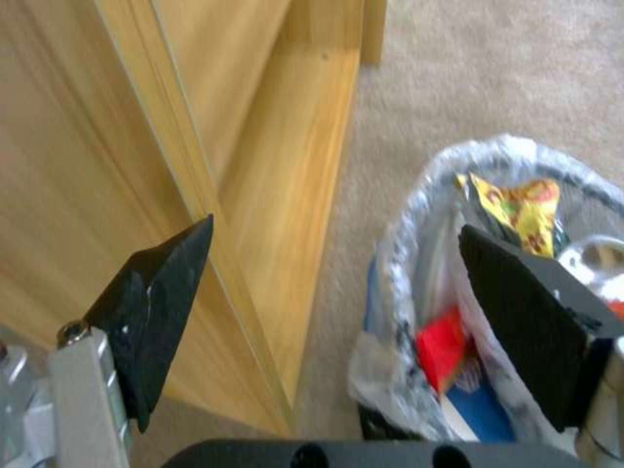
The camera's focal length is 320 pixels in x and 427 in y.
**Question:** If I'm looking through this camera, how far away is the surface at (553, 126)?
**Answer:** 733 millimetres

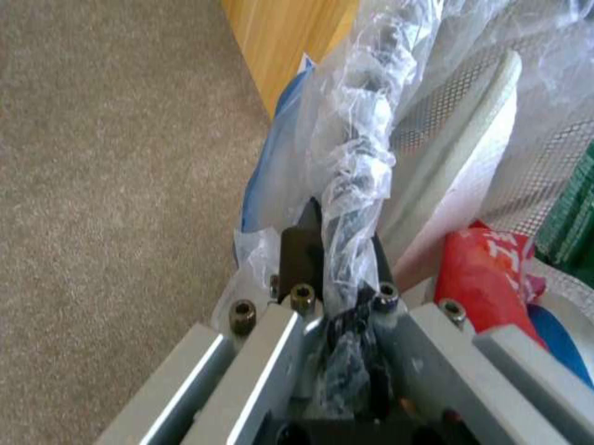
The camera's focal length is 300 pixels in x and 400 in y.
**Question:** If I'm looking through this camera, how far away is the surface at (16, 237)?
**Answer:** 326 millimetres

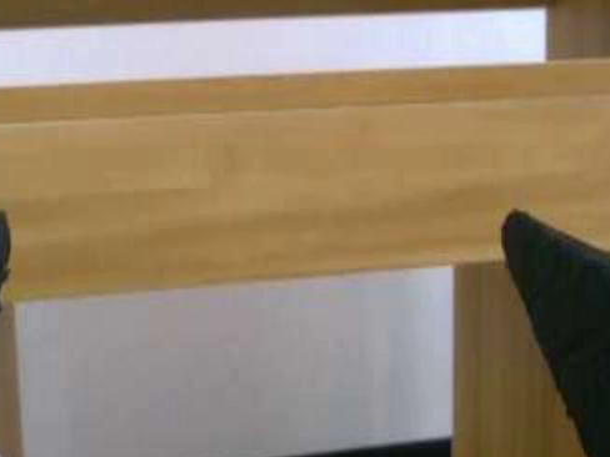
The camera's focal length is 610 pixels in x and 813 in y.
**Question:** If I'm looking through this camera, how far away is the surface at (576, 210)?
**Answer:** 418 millimetres

